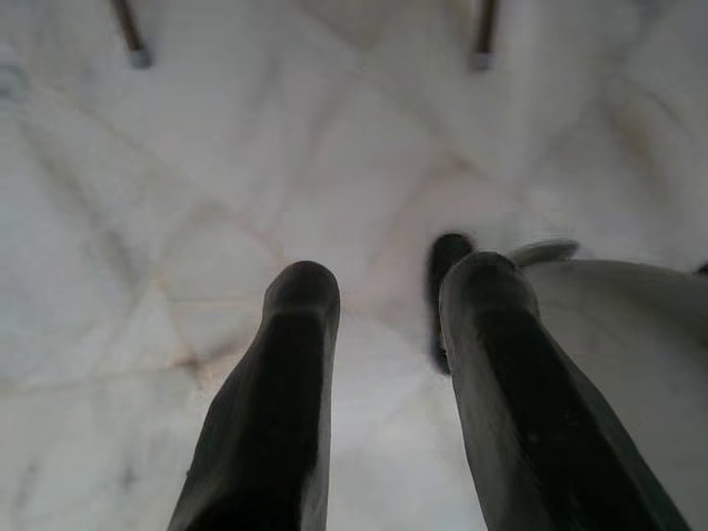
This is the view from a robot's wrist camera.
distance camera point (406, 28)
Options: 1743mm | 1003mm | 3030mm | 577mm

577mm

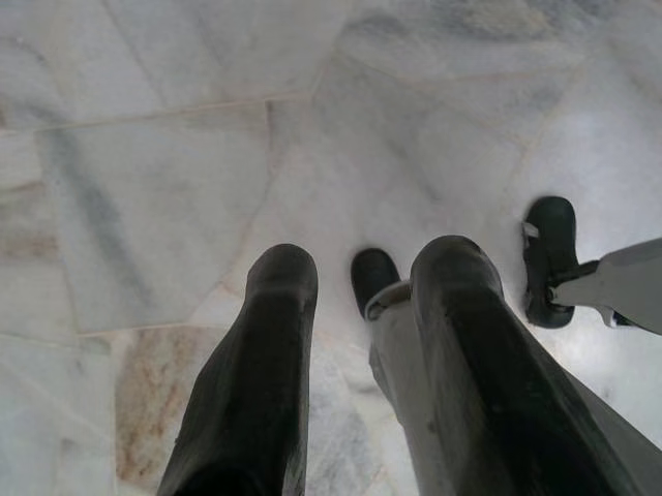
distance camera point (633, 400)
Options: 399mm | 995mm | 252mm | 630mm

630mm

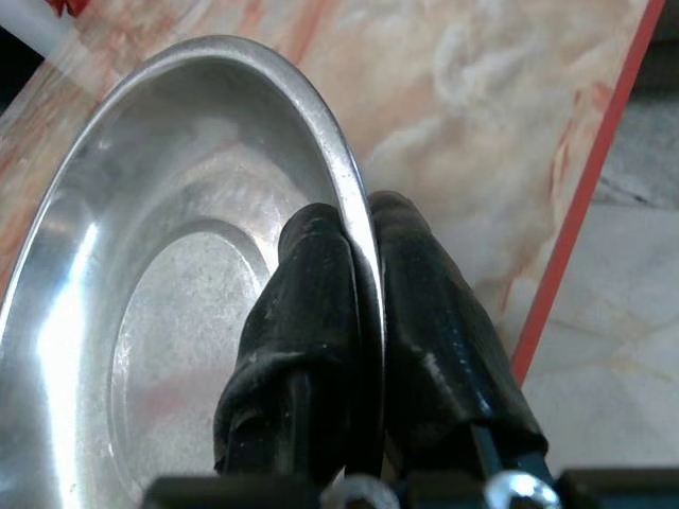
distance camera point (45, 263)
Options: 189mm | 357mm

189mm

